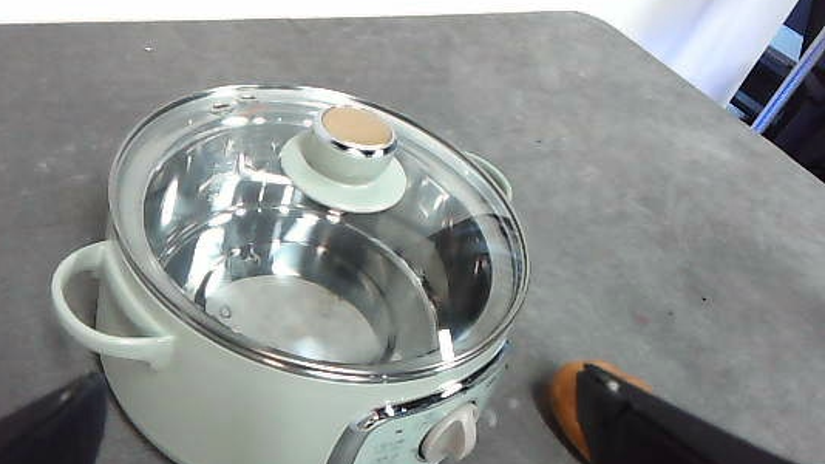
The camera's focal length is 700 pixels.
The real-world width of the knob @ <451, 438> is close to 3.5 centimeters.
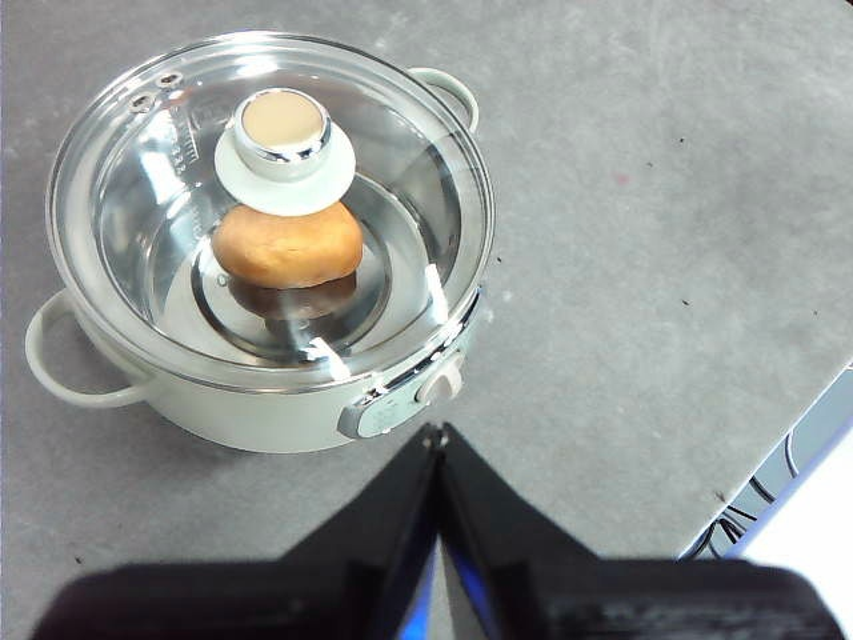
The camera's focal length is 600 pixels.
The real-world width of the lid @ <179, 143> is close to 24.3 centimeters.
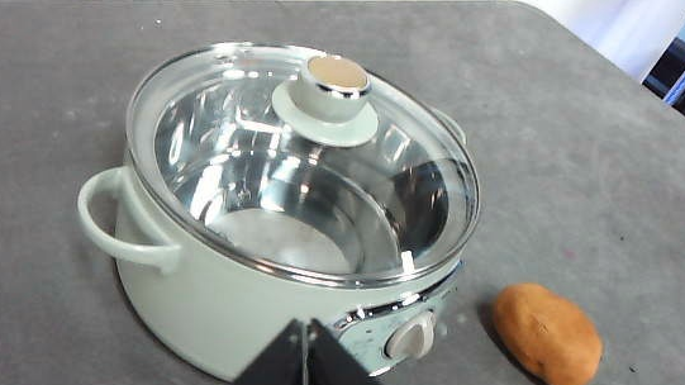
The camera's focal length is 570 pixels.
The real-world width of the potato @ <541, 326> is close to 6.5 centimeters.
